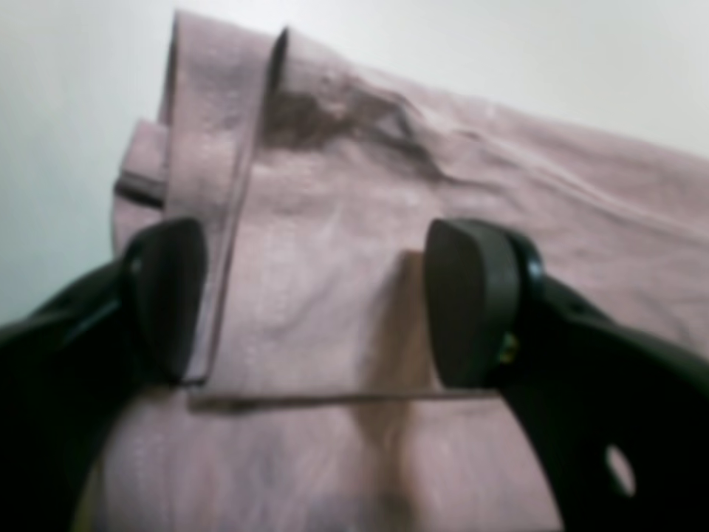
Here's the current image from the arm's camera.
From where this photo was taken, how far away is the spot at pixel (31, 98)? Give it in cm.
10.4 centimeters

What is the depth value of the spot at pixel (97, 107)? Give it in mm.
109 millimeters

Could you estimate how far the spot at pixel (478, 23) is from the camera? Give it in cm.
15.3 centimeters

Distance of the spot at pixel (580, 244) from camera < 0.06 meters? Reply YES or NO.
NO

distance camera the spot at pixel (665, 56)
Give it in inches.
7.2 inches

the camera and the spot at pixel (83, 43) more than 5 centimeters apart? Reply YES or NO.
YES

